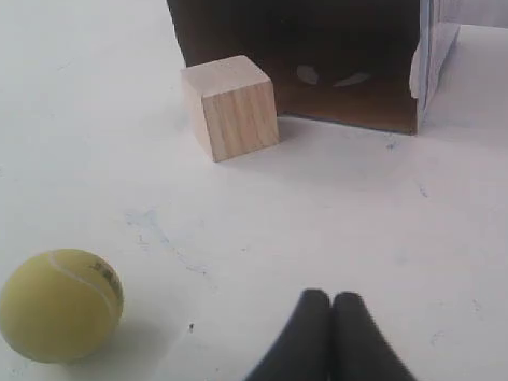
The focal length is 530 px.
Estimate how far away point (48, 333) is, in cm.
25.9
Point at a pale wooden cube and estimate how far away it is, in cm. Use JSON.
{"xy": [230, 106], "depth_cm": 42.3}
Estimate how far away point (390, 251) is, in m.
0.355
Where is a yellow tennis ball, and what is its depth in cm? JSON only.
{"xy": [59, 306], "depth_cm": 26.0}
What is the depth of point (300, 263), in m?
0.348
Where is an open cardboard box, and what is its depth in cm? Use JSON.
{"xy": [311, 30], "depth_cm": 44.6}
